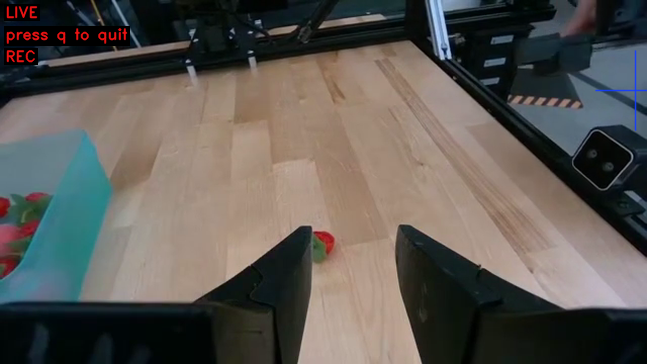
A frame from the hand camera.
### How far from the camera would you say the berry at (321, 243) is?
About 262 mm.

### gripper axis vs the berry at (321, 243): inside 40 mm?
No.

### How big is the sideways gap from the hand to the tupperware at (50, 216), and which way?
Left 219 mm.

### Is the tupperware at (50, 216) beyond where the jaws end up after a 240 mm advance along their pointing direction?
No.

